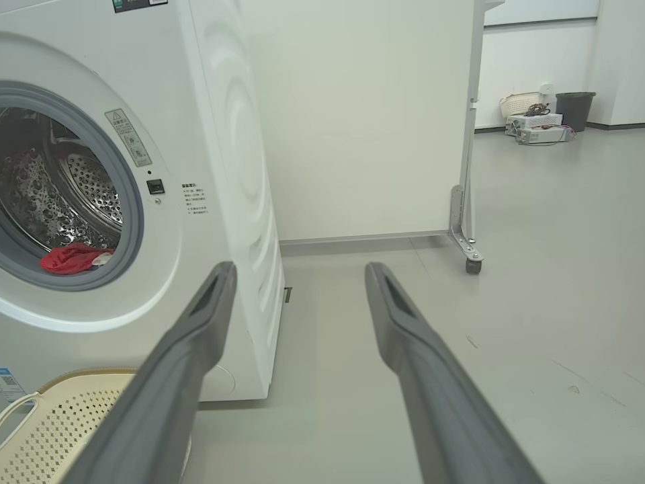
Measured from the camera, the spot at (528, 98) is 2.69 metres away.
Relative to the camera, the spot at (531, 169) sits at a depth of 2.00 metres.
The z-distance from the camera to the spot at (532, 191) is 1.66 metres.
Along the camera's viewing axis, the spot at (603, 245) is 1.16 metres out.
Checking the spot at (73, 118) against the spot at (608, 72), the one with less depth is the spot at (73, 118).
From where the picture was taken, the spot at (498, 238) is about 1.26 metres away.
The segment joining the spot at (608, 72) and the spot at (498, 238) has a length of 2.16 metres.
